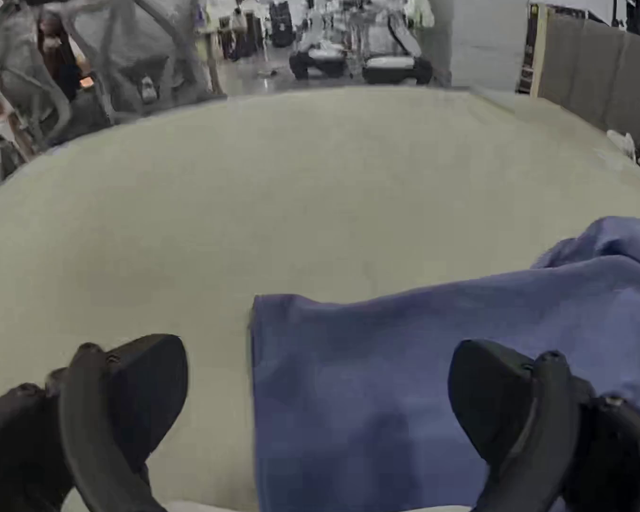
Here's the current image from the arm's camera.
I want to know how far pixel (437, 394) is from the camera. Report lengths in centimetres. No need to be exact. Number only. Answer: 13
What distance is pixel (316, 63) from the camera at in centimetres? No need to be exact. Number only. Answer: 266
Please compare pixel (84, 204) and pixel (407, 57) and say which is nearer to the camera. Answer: pixel (84, 204)
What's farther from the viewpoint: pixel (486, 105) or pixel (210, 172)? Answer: pixel (486, 105)
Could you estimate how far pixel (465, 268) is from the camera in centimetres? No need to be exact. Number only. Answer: 19
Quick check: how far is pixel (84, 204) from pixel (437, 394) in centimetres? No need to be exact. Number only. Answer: 47
